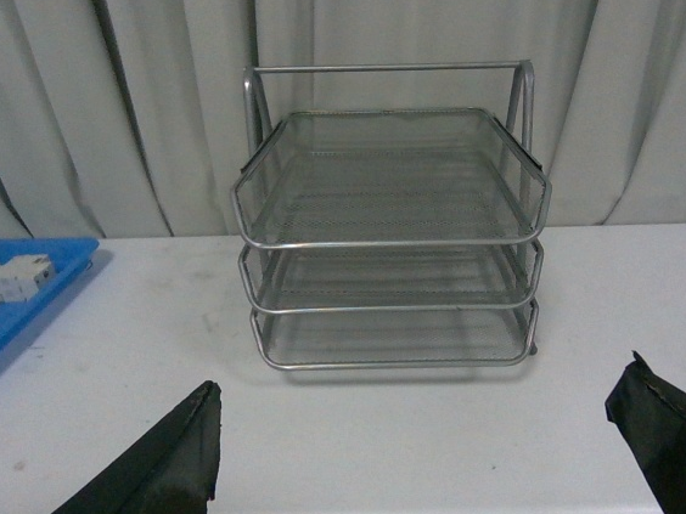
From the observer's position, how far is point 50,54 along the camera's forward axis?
0.60m

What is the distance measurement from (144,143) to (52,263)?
0.643 feet

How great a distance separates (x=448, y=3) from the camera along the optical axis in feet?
1.85

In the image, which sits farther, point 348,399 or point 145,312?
point 145,312

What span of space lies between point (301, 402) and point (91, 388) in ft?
0.69

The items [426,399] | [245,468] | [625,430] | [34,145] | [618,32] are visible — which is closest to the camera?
[625,430]

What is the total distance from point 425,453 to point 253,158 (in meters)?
0.31

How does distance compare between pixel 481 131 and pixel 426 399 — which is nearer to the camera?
pixel 426 399

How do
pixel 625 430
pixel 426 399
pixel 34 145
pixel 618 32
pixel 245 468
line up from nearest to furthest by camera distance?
pixel 625 430 → pixel 245 468 → pixel 426 399 → pixel 618 32 → pixel 34 145

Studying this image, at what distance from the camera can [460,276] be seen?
615 mm

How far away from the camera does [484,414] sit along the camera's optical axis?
422 millimetres

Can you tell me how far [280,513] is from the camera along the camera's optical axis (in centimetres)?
35.2

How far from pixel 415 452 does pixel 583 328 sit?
0.26 m

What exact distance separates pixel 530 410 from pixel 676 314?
0.25 meters

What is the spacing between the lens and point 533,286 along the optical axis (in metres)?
0.39

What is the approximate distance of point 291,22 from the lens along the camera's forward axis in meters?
0.58

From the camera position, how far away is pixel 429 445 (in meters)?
0.40

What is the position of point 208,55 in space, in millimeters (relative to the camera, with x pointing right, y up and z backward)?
(-160, 240, -589)

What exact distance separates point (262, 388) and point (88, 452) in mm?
155

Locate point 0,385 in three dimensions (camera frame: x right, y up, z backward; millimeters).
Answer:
(-342, -129, -489)

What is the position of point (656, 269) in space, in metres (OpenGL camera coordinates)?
(0.406, -0.016, -0.609)

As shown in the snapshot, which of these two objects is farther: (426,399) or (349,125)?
(349,125)

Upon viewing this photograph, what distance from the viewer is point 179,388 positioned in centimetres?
47.3
